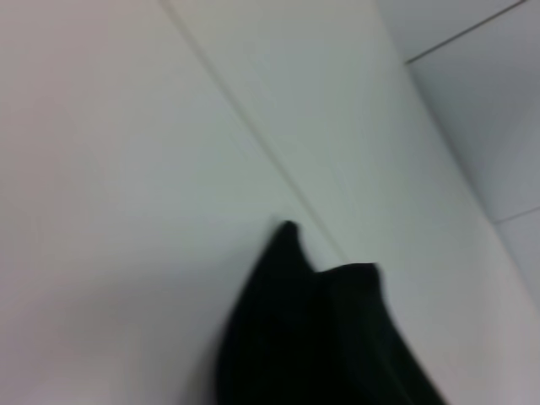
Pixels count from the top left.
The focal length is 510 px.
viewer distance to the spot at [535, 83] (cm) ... 84
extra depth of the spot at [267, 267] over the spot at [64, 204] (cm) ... 9
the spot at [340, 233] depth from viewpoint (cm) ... 40
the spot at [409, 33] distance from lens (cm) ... 85
